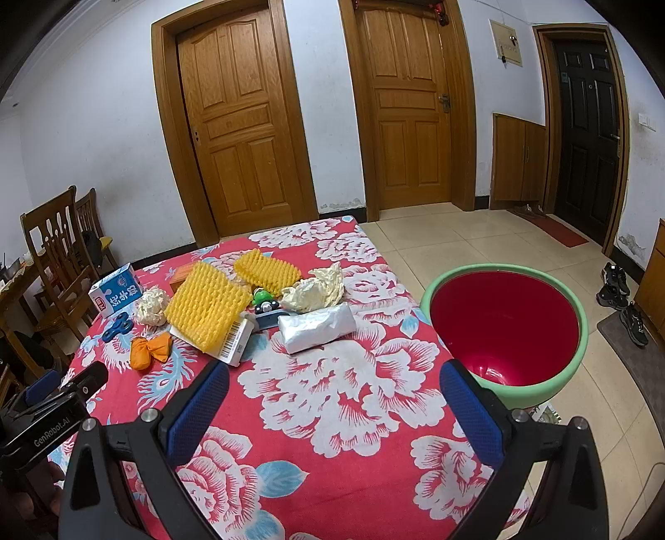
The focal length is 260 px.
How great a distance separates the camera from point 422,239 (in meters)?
1.574

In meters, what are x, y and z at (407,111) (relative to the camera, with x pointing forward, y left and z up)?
(1.602, -0.589, 1.399)

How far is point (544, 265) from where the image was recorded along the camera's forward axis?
1177 millimetres

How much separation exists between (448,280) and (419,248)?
1209mm

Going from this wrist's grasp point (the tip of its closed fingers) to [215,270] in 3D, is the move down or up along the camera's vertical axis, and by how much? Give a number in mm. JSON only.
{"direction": "up", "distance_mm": 56}

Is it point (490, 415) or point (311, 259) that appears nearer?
point (490, 415)

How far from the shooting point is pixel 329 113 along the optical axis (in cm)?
139.3

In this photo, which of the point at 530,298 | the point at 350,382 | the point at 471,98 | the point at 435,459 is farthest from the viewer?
the point at 471,98

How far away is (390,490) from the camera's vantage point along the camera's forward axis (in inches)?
5.06

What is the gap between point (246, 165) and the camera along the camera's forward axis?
1.736m

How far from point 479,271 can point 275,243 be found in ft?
1.211

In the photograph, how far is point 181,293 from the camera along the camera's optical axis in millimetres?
239

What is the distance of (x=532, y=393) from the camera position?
0.185m

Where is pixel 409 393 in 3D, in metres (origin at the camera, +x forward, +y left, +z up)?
(0.190, -0.062, -0.085)

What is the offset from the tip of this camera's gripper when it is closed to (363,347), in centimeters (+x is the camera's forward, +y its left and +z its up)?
(11.1, -2.8, -1.9)

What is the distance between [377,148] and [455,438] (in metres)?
2.026

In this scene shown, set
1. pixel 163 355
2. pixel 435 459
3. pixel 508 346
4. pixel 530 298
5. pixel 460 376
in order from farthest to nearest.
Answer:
1. pixel 508 346
2. pixel 530 298
3. pixel 163 355
4. pixel 435 459
5. pixel 460 376

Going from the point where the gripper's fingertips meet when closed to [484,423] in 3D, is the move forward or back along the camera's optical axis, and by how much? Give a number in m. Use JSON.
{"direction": "back", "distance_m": 0.066}

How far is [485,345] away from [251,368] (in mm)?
444

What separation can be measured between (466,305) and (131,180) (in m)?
2.205

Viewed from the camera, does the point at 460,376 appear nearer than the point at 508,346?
Yes

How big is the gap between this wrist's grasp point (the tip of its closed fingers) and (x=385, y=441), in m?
0.089

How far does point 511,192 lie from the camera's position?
1.807 m

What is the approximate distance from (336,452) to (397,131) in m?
2.111

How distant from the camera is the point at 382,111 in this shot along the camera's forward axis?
158.1cm

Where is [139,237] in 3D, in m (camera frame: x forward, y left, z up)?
(1.655, 1.629, 0.432)

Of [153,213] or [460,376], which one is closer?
[460,376]
